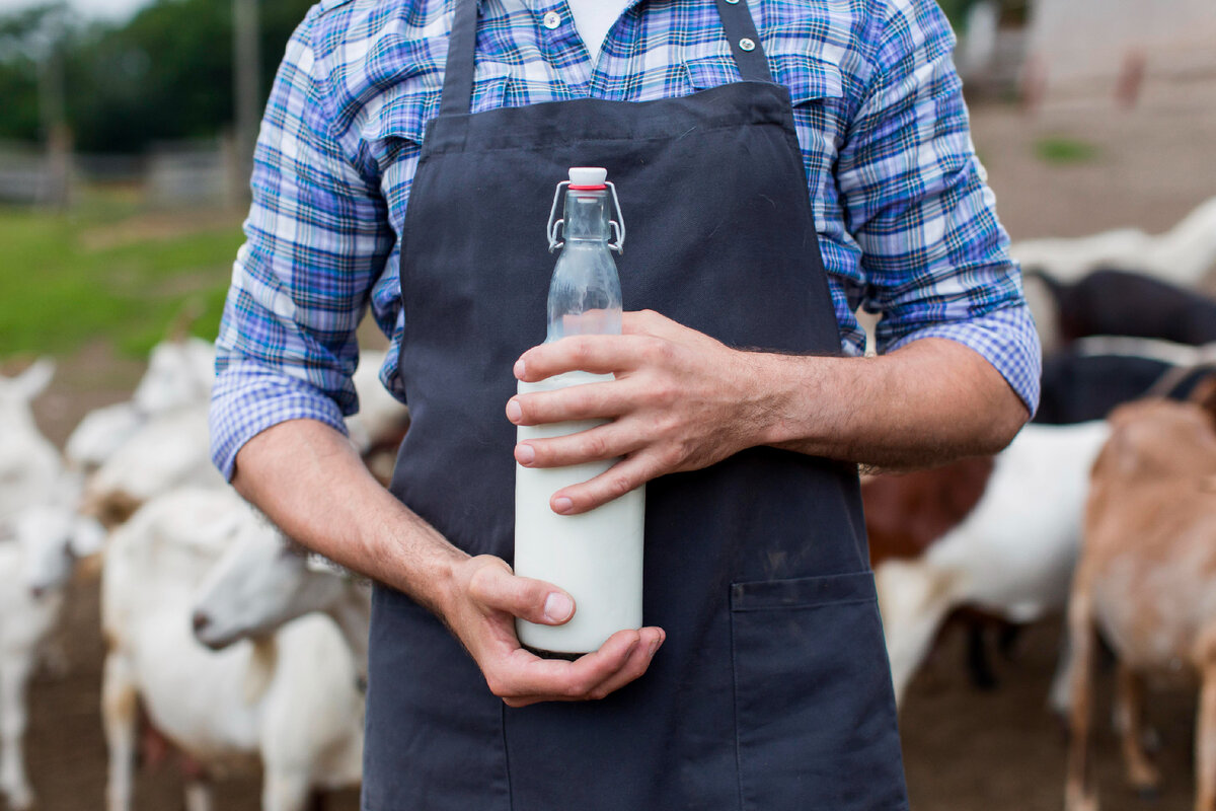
Prompt: The milk bottle @ column 616, row 522 — how wide is it in reality?
A) 0.178m B) 0.088m
Response: B

Prompt: In this picture, how far from the camera is the milk bottle @ column 616, row 522?
A) 2.064m B) 1.105m
Response: B

Prompt: Length of the milk bottle @ column 616, row 522?
A) 0.320m B) 0.182m C) 0.564m D) 0.103m
Response: A

